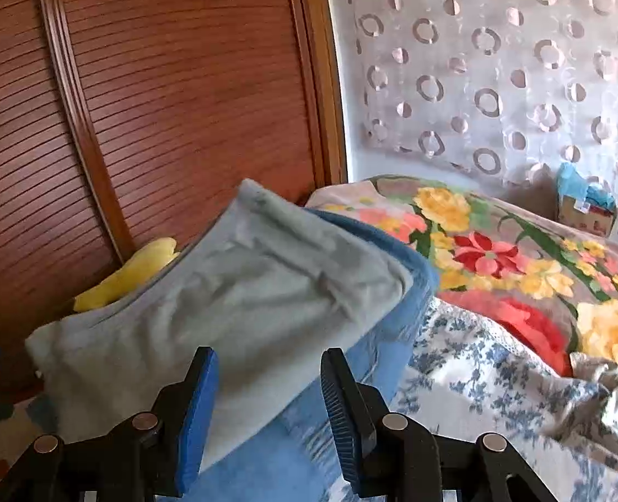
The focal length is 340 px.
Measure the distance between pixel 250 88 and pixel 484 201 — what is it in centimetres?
77.8

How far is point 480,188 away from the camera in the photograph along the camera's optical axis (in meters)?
1.635

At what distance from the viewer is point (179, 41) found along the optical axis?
67.8 centimetres

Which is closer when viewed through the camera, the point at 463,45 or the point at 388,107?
the point at 463,45

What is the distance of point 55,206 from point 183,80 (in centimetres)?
40.9

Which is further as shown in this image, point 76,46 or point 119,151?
point 119,151

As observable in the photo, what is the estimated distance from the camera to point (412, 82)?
1.601 meters

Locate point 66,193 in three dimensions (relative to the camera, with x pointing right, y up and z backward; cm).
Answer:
(-49.2, 13.1, -59.1)

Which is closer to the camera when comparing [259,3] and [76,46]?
[76,46]

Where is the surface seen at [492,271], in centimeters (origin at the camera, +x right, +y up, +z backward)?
(43.2, -4.0, -74.1)

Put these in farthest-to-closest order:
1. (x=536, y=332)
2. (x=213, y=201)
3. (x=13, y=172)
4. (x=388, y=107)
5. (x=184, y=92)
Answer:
(x=388, y=107), (x=213, y=201), (x=184, y=92), (x=536, y=332), (x=13, y=172)

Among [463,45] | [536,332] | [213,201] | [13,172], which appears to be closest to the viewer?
[13,172]

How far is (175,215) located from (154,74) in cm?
35.4

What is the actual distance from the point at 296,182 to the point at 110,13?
0.764 metres

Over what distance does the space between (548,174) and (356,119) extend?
1.096 m

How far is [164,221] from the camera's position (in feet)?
2.622

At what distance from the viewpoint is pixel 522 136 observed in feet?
4.477

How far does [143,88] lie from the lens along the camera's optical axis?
65.1 centimetres

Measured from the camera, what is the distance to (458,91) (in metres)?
1.472

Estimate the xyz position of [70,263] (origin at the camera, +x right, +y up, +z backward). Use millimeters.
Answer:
(-516, -18, -636)

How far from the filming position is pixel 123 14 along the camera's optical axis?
1.797ft

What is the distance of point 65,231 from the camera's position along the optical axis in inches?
24.06

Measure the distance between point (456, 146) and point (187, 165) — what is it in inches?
53.92
